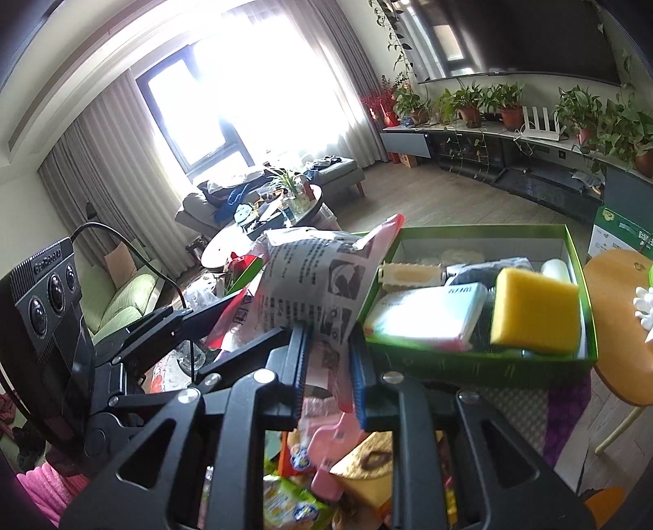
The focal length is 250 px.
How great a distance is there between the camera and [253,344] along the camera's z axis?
107 millimetres

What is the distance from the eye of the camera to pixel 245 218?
1453mm

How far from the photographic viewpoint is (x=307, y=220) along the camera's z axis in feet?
3.637

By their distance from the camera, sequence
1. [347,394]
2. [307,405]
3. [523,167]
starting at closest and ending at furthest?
[347,394], [307,405], [523,167]

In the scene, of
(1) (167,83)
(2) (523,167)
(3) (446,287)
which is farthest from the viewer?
(1) (167,83)

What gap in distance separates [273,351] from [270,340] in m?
0.018

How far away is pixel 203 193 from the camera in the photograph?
1641 mm

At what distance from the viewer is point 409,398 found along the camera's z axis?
65 mm

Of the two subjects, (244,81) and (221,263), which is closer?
(221,263)

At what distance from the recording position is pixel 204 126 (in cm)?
202.3

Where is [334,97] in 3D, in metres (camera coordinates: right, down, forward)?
(0.071, -1.739, 2.176)

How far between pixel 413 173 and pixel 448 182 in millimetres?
450

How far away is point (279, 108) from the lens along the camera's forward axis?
215.4 cm

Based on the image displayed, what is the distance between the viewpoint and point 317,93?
7.058 feet

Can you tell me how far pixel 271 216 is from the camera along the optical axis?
3.506 ft

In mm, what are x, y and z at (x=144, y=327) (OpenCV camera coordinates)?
(-126, 43, 135)

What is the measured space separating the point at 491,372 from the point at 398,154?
253.5 centimetres

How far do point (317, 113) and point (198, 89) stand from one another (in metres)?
1.294

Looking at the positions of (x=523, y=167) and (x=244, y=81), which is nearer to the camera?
(x=523, y=167)

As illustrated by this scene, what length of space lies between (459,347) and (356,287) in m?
0.146

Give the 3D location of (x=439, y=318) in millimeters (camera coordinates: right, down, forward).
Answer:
(108, 51, 222)

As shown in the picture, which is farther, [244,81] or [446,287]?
[244,81]

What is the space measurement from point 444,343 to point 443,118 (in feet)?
6.179
